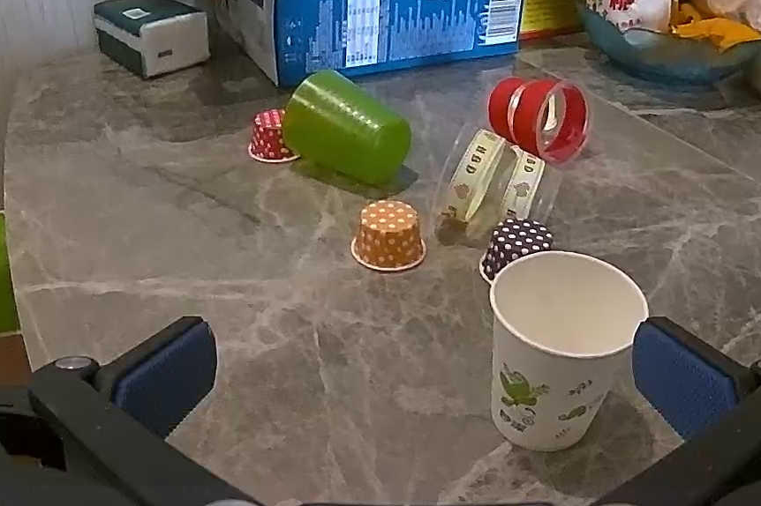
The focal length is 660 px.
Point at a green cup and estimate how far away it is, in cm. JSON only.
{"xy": [336, 126], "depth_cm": 49.3}
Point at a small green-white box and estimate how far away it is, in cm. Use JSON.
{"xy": [155, 34], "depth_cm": 66.6}
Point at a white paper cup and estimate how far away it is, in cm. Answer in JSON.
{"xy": [567, 321], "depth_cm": 30.8}
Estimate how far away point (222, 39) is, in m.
0.796
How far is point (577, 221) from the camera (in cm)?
48.6
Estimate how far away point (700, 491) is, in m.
0.062
